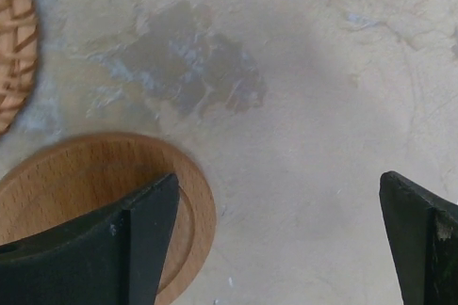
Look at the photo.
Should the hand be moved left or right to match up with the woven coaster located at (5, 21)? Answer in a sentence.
In the photo, the woven coaster located at (5, 21) is found to the left of the gripper.
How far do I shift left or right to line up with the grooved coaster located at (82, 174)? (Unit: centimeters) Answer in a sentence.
Seen from the wrist camera, the grooved coaster located at (82, 174) is offset from the fingertips by 7.2 cm to the left.
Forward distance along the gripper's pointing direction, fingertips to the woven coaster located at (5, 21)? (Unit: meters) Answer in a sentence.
Depth-wise, along the approach, the woven coaster located at (5, 21) lies in front of the fingers by 0.014 m.
